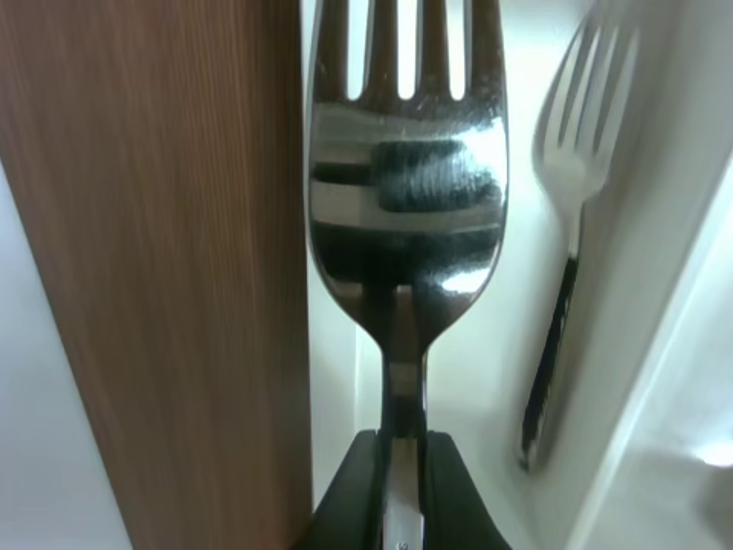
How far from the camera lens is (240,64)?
7.89 inches

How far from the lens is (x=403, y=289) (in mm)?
79

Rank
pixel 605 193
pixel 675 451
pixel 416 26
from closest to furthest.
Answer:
pixel 416 26, pixel 605 193, pixel 675 451

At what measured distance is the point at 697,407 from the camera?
210mm

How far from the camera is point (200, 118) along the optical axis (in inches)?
8.61

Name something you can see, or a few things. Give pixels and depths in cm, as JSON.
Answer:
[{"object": "steel fork", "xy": [406, 168], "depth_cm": 7.4}]

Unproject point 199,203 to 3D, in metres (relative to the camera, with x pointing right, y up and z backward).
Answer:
(-0.079, 0.034, -0.241)

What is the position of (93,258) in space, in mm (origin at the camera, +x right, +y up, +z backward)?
(-152, 9, -286)

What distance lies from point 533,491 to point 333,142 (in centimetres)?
21.5

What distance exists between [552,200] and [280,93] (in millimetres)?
115

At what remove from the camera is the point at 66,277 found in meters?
0.302

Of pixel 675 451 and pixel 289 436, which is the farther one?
pixel 289 436

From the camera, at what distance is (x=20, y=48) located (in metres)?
0.233

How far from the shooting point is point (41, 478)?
0.346 meters

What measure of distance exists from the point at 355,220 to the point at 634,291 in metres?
0.138

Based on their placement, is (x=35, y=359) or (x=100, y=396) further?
(x=100, y=396)

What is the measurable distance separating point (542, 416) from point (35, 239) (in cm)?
29.2

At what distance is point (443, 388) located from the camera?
0.795 ft
